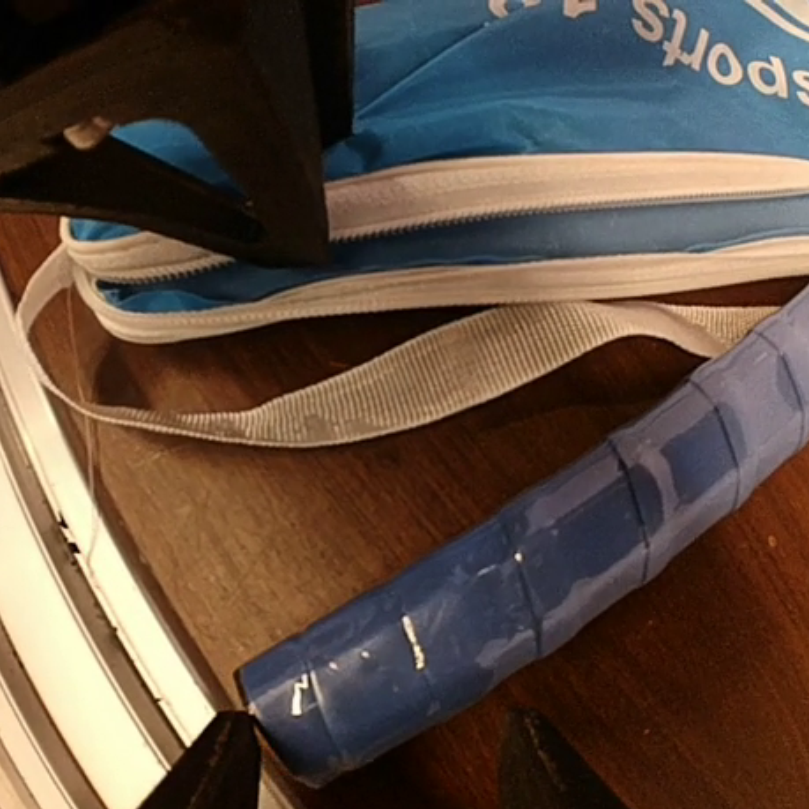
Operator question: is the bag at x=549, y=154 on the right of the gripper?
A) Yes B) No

A

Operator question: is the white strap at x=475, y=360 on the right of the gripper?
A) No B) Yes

B

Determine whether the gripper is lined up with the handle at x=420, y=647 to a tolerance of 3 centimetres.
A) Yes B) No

A

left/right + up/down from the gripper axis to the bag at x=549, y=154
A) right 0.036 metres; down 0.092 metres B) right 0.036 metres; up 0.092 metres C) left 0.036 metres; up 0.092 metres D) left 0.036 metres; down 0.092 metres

B

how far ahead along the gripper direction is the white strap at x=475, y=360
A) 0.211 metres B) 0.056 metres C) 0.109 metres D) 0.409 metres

B

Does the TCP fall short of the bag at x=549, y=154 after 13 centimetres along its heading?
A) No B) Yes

A

